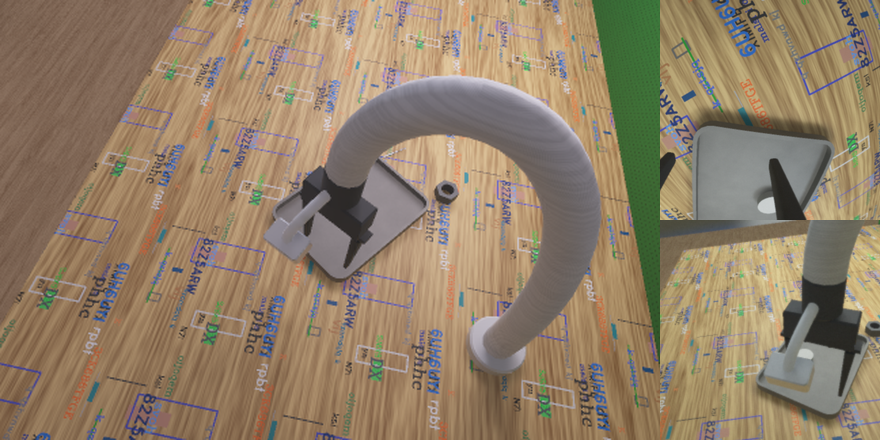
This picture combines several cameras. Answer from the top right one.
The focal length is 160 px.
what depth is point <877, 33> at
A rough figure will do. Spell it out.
one hundred ninety millimetres
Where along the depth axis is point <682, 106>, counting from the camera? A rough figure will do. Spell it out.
one hundred seventy-four millimetres
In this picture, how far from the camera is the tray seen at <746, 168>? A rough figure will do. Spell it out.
two hundred ten millimetres
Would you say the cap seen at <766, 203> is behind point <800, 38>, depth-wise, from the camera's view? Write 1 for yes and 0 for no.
1
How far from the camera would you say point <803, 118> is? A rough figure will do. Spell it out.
two hundred five millimetres
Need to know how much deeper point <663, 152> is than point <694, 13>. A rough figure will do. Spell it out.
forty millimetres
